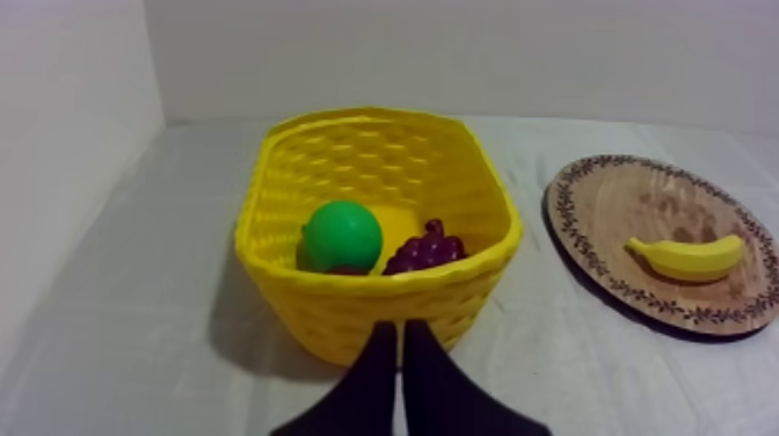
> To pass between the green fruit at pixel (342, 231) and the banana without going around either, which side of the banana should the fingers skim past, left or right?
left
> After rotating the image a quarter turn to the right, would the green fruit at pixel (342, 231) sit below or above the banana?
above
